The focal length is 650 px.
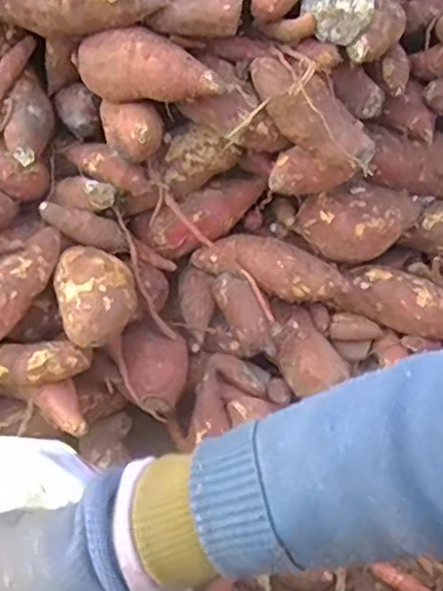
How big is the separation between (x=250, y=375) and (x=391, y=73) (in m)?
0.34

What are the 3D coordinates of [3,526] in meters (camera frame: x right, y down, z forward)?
(-0.111, 0.118, 0.342)

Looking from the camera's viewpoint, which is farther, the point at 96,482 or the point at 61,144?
the point at 61,144

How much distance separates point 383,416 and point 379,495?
0.110ft

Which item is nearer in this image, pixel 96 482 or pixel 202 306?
pixel 96 482

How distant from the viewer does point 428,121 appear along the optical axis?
65.8cm

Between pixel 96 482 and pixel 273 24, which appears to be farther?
pixel 273 24

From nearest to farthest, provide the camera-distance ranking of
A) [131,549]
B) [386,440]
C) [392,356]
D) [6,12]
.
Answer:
[386,440] < [131,549] < [6,12] < [392,356]

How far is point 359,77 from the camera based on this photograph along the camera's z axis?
0.61 metres

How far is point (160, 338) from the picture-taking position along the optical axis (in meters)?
0.67

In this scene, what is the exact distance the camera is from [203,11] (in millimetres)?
526

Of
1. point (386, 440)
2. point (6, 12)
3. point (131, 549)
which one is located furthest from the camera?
point (6, 12)

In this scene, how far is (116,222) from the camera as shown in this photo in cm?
64.6

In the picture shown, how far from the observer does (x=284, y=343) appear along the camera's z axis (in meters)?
0.70

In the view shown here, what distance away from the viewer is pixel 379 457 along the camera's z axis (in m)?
0.28

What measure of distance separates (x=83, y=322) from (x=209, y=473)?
11.06 inches

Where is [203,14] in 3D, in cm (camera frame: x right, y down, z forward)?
(-1.4, -23.1, 52.5)

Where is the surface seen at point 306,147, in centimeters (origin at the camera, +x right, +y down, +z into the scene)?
(7.7, -13.5, 58.3)

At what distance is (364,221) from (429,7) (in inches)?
8.87

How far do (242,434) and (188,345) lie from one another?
0.37 meters

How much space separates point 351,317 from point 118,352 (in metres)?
0.26

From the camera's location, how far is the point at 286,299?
68.2cm

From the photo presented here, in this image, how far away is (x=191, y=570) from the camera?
12.76 inches
